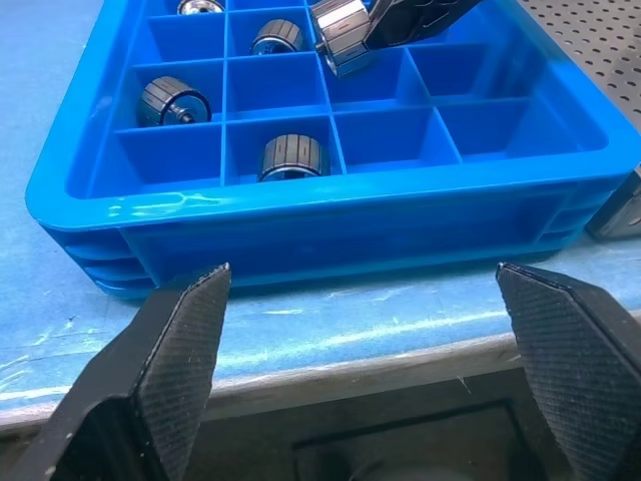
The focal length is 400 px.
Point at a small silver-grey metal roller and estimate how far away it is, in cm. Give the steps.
Pixel: (292, 155)
Opposite edges: (264, 159), (327, 153)
Apparent size = sqrt((327 - 264)^2 + (159 - 153)^2) = 63 px
Real size ≈ 3.0 cm
Depth = focal length * real size / apparent size = 400 * 3.0 / 63 = 19.0 cm
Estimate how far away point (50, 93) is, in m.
0.266
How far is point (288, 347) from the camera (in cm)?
16.9
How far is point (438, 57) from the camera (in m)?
0.232
